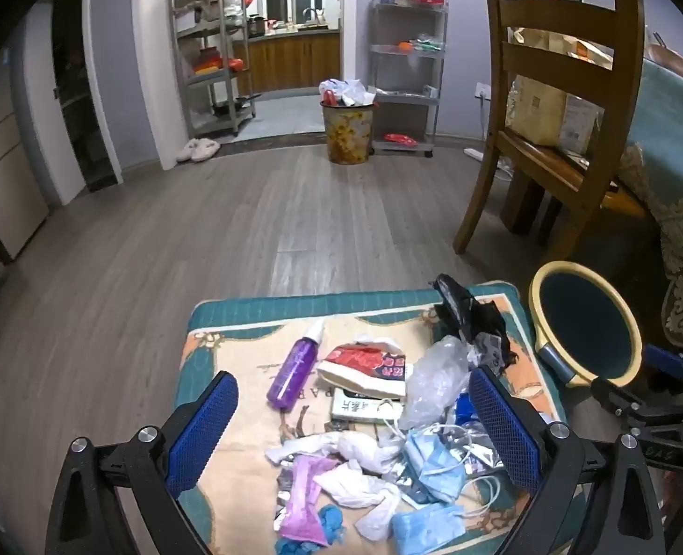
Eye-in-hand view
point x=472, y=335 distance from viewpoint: 29 centimetres.
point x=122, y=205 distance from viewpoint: 120 centimetres.
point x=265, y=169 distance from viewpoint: 128 centimetres.
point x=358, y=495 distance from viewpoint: 22 centimetres.
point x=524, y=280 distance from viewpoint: 74 centimetres.
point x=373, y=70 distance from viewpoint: 109 centimetres.
